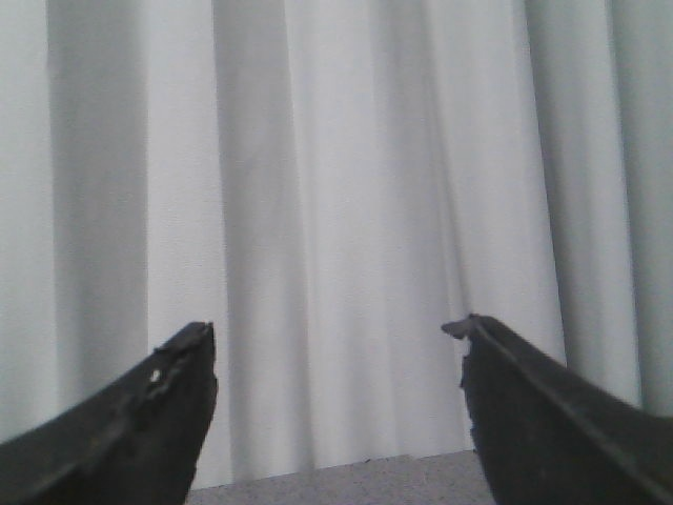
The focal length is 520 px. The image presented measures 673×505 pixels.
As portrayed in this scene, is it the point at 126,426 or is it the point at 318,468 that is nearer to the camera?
the point at 126,426

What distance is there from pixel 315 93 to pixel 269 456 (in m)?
0.425

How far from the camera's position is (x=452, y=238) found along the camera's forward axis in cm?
62.8

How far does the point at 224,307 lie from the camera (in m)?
0.583

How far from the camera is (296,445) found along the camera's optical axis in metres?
0.611

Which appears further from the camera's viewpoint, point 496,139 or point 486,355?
point 496,139

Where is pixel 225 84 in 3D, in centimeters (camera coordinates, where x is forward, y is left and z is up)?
(57.4, 12.3, 16.2)

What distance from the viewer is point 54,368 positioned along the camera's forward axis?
56.3cm

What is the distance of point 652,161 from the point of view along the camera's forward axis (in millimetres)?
661

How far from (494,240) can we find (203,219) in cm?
34.2

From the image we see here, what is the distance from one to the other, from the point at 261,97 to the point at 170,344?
1.750ft

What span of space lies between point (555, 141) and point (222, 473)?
56.7 cm

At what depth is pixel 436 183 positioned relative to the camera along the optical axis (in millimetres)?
618

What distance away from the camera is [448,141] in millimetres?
623

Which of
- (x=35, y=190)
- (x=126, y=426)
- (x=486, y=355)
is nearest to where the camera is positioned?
(x=126, y=426)

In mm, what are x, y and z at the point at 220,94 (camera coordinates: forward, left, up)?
(571, 128, 151)

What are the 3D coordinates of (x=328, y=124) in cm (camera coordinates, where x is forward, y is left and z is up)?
(59.3, 1.0, 12.2)

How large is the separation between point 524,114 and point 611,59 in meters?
0.133

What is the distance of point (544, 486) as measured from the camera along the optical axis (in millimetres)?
79

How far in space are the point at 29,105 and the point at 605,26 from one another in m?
0.654

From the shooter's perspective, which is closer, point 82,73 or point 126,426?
point 126,426

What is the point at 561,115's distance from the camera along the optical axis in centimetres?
65.5

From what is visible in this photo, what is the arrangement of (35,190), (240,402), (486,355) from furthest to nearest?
(240,402), (35,190), (486,355)
